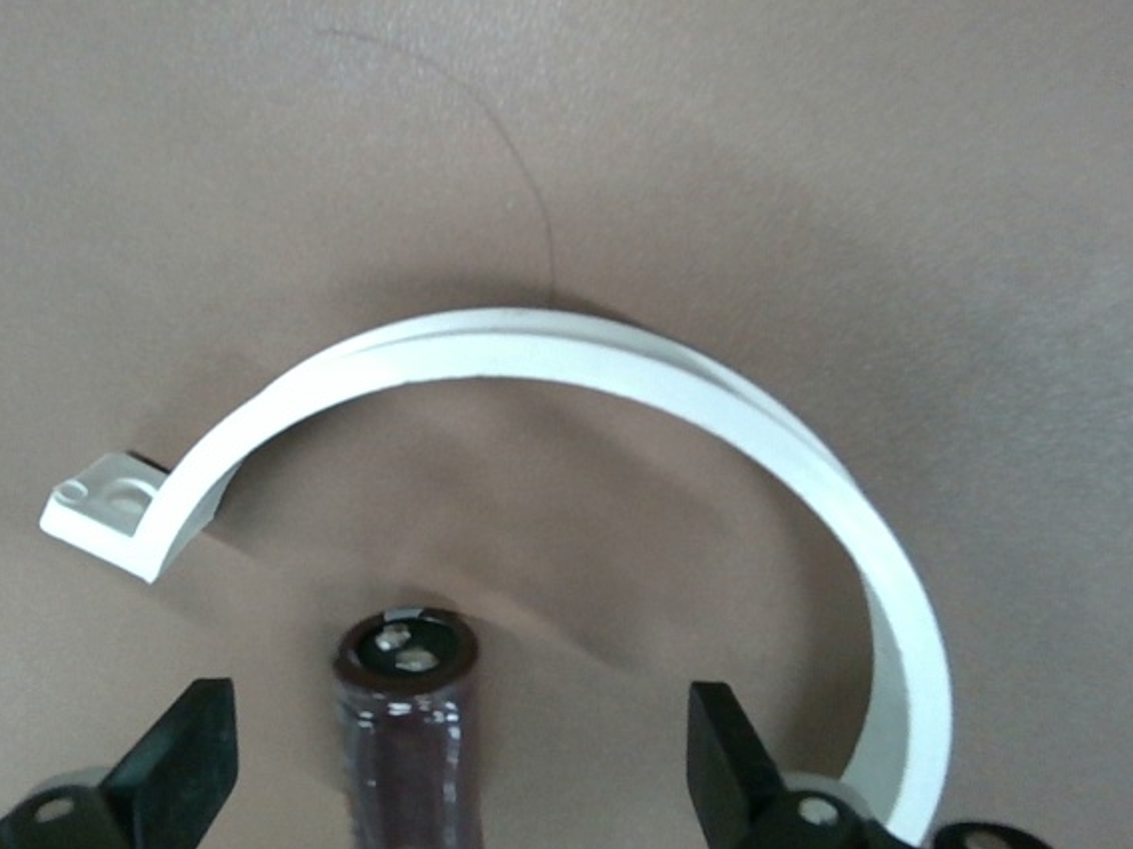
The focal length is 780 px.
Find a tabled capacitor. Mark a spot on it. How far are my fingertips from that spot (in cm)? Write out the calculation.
Where the fingertips would meet: at (461, 724), depth ≈ 16.4 cm
Tabled capacitor: at (406, 746), depth ≈ 14.7 cm
Forward = object depth - fingertip depth = 14.7 - 16.4 = -1.7 cm
Right of the fingertips ≈ -0.9 cm
Down from the fingertips ≈ -0.2 cm
Total distance = √(forward² + right² + down²) = √((-1.7)² + (-0.9)² + (-0.2)²) = 1.9 cm
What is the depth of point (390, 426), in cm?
15.6
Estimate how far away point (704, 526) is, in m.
0.153
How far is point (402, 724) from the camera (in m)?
0.145
